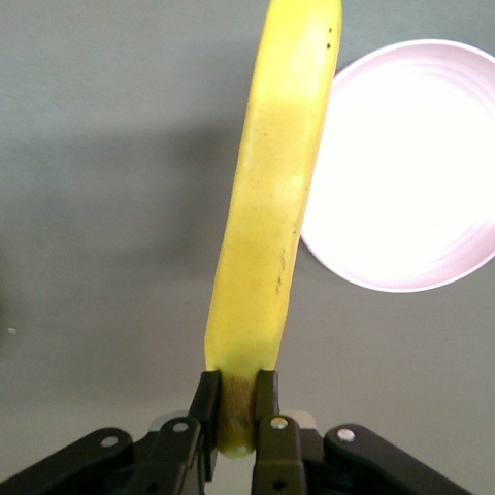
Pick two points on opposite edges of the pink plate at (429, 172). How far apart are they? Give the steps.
Physical size ~ 19.7 cm
Edges: (403, 291), (456, 43)
Size in the image = sqrt((456 - 403)**2 + (291 - 43)**2) = 254 px
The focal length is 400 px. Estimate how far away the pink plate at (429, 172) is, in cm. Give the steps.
Depth = focal length * physical size / size in the image = 400 * 19.7 / 254 = 31.0 cm
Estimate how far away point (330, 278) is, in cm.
36.8
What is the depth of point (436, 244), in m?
0.34
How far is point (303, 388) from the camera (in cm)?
41.0
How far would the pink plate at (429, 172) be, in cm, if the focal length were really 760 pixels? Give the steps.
Depth = focal length * physical size / size in the image = 760 * 19.7 / 254 = 58.9 cm
